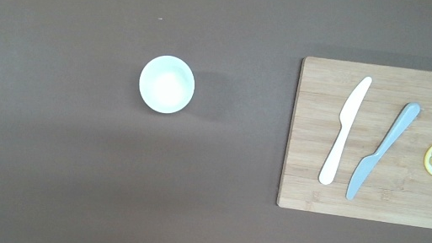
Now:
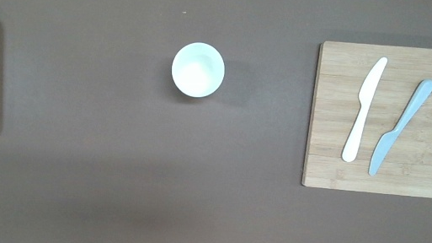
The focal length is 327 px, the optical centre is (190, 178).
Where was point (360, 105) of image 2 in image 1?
[340, 126]
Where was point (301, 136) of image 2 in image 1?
[277, 154]
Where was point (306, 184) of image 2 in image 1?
[280, 204]
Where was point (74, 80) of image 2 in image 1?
[44, 85]
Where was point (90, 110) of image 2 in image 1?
[60, 117]
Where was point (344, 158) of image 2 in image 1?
[320, 180]
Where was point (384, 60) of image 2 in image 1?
[368, 80]
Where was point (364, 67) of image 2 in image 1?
[347, 86]
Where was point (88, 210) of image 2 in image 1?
[56, 219]
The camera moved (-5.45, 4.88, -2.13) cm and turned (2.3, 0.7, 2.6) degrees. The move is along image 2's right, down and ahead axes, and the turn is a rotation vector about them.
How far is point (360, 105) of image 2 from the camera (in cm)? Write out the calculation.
Same point in image 1: (340, 126)
Lens distortion: small
Corrected for the turn = (340, 126) rotated by (-2.3, -0.7, -2.6) degrees = (332, 133)
Disparity in x = 332 - 360 = -28 px
Pixels from centre = 332 - 190 = 142 px
Depth = (focal length · move right - pixels from centre · move ahead) / disparity = (327 · (-5.45) - 142 · (-2.13)) / (-28) = (-1782.15 - (-302.46)) / (-28) = -1479.69 / (-28) = 52.8 cm
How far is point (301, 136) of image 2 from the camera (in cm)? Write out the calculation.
Same point in image 1: (277, 154)
Lens distortion: small
Corrected for the turn = (277, 154) rotated by (-2.3, -0.7, -2.6) degrees = (272, 163)
Disparity in x = 272 - 301 = -29 px
Pixels from centre = 272 - 190 = 82 px
Depth = (focal length · move right - pixels from centre · move ahead) / disparity = (327 · (-5.45) - 82 · (-2.13)) / (-29) = (-1782.15 - (-174.66)) / (-29) = -1607.49 / (-29) = 55.4 cm
